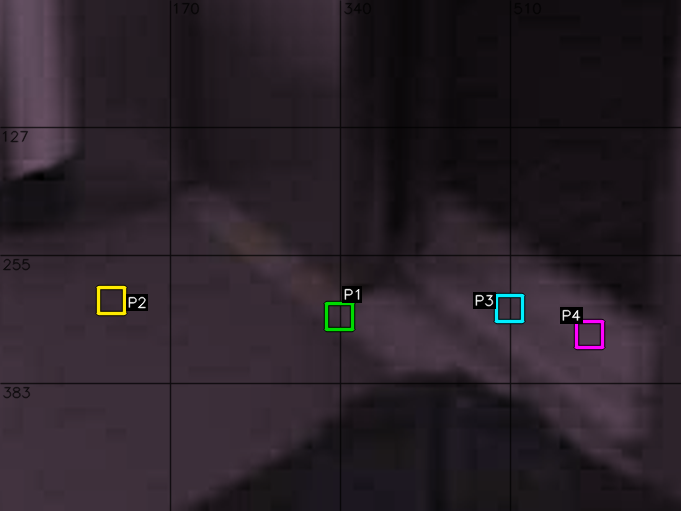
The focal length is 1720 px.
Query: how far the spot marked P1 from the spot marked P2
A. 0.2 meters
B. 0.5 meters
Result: A.
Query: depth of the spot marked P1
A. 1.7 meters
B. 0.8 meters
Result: A.
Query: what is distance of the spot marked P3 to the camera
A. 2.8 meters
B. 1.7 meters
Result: B.
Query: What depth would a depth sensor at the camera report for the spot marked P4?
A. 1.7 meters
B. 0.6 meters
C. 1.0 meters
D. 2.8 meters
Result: A.
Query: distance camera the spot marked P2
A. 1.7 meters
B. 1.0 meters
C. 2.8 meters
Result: A.
